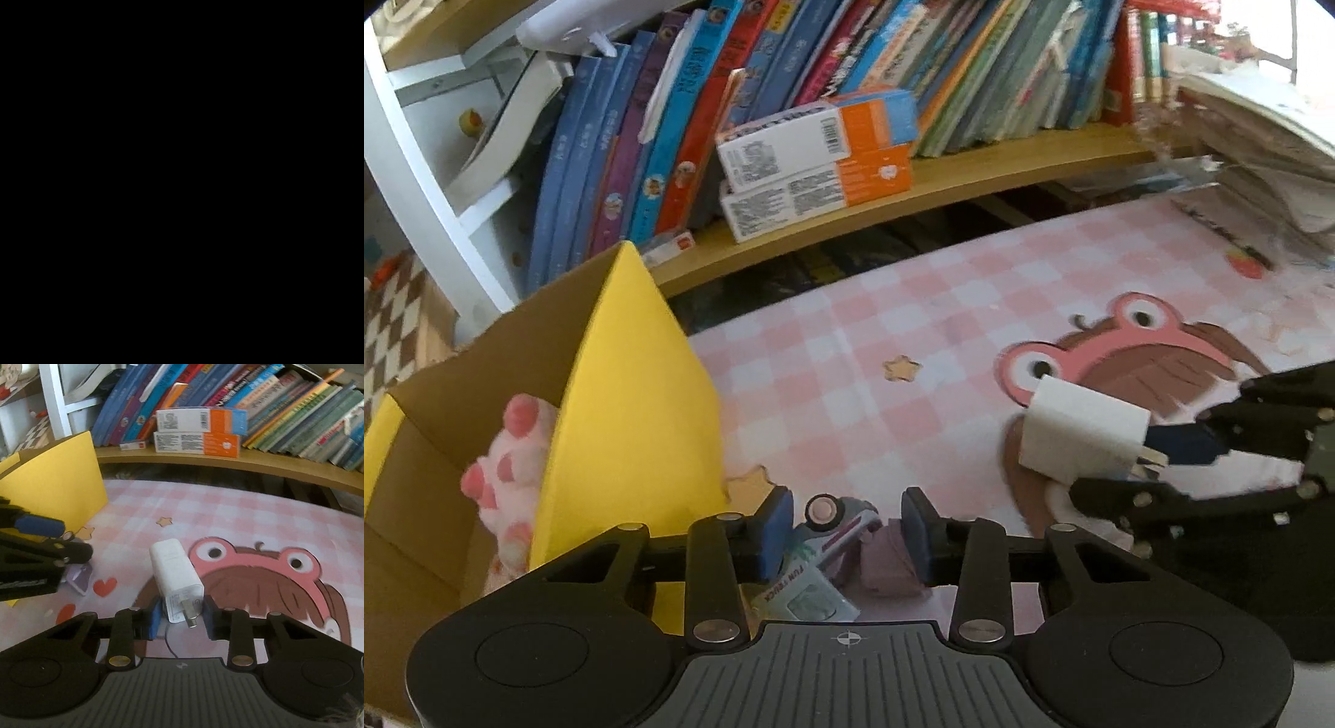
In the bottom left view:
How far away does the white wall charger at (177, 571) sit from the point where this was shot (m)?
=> 0.129 m.
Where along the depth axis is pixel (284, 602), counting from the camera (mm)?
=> I'd estimate 162 mm.
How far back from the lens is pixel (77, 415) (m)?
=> 0.364 m.
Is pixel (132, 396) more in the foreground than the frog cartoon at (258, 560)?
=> no
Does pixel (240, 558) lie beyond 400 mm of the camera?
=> no
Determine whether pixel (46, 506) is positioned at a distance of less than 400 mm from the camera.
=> yes
